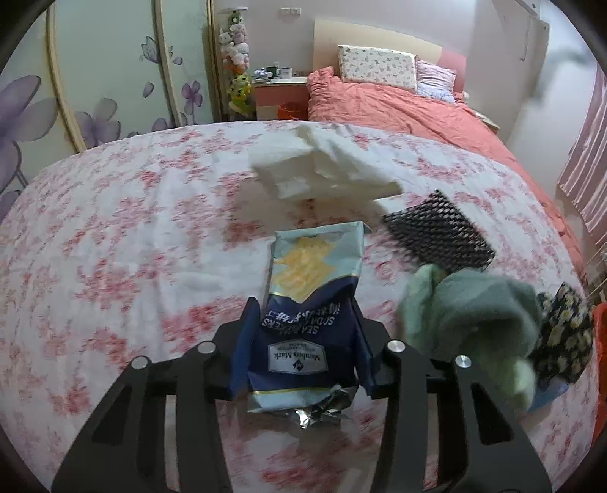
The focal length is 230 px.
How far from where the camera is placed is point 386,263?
15.1 centimetres

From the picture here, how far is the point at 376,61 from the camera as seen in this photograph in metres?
1.336

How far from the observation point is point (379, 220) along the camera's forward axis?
6.88 inches

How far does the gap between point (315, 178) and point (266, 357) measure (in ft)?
0.389

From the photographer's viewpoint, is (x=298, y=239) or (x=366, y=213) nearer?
(x=298, y=239)

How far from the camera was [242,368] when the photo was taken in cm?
7.6

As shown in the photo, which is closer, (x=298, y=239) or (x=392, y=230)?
(x=298, y=239)

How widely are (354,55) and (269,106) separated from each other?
0.817m

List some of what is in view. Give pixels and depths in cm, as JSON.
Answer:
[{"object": "cracker bag", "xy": [304, 303], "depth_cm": 10.7}]

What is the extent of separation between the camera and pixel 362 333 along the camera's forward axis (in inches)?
3.38

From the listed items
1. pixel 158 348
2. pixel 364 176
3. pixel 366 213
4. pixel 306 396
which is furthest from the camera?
pixel 366 213

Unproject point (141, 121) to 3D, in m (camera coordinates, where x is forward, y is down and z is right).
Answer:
(0.870, -0.666, -0.846)

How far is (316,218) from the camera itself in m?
0.174

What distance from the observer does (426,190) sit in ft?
0.673

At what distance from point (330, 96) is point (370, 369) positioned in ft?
4.574

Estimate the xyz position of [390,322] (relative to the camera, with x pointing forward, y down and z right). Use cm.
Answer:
(12.6, 4.3, 5.1)

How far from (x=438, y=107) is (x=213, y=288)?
1.918 m

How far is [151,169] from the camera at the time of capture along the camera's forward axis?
8.68 inches
